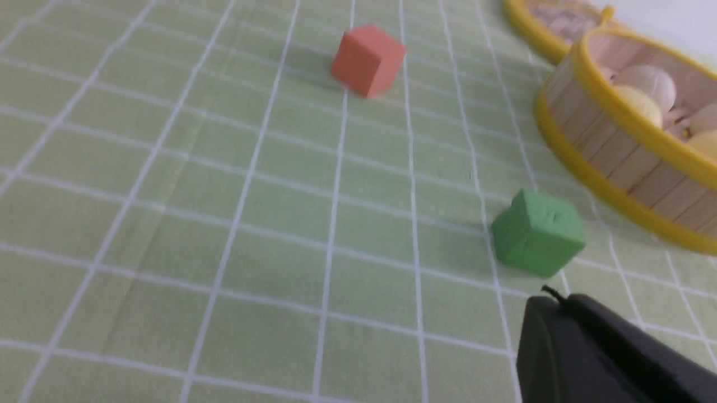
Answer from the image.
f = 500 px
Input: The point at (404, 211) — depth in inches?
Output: 11.5 in.
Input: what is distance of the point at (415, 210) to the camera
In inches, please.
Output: 11.7 in.
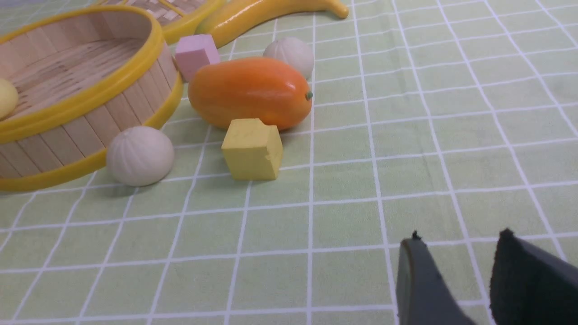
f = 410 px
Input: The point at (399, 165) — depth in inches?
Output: 11.4 in.
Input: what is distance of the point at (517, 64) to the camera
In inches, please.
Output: 13.4 in.
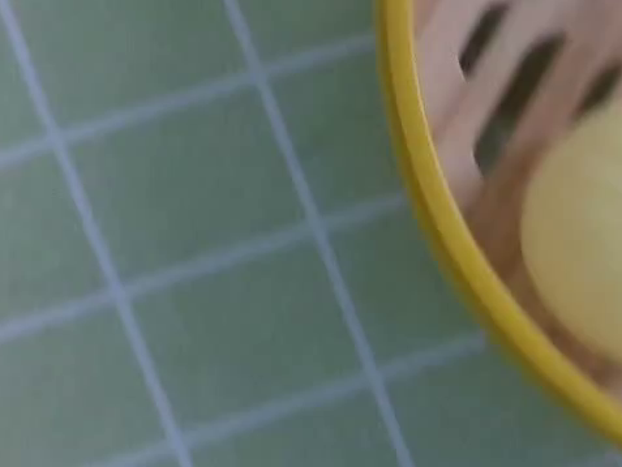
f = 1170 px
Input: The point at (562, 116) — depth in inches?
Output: 9.2 in.
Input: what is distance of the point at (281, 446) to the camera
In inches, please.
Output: 10.6 in.
